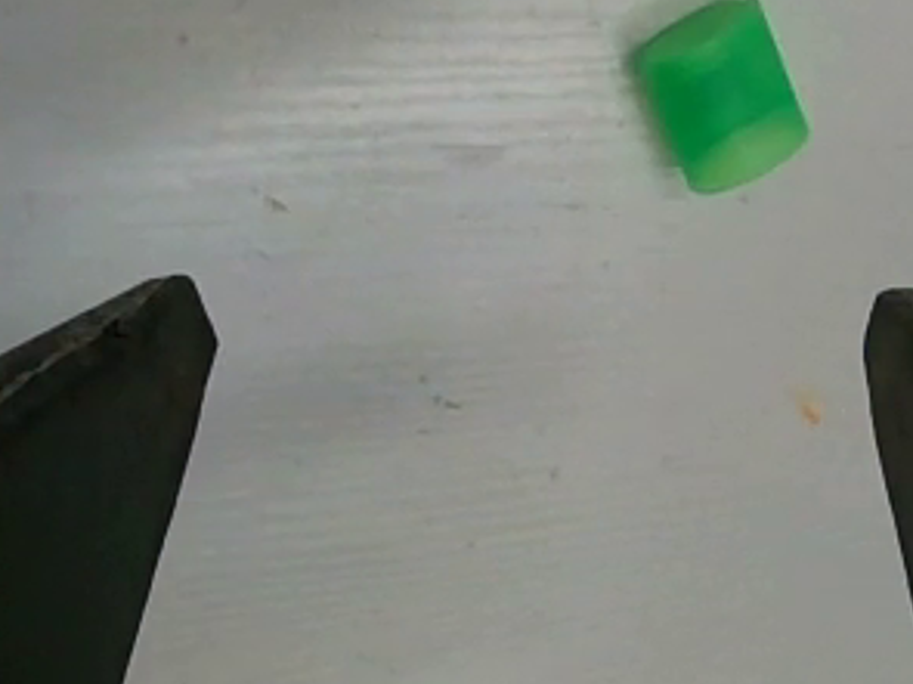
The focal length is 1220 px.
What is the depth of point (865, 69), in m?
0.256
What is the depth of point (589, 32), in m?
0.229
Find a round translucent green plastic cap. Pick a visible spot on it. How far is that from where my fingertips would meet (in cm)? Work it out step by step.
Where the fingertips would meet: at (530, 309), depth ≈ 14.9 cm
Round translucent green plastic cap: at (710, 75), depth ≈ 22.7 cm
Ahead = object depth - fingertip depth = 22.7 - 14.9 = 7.8 cm
Right of the fingertips ≈ 3.1 cm
Down from the fingertips ≈ -3.5 cm
Straight-line distance = √(ahead² + right² + down²) = √(7.8² + 3.1² + (-3.5)²) = 9.1 cm
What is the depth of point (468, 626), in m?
0.271
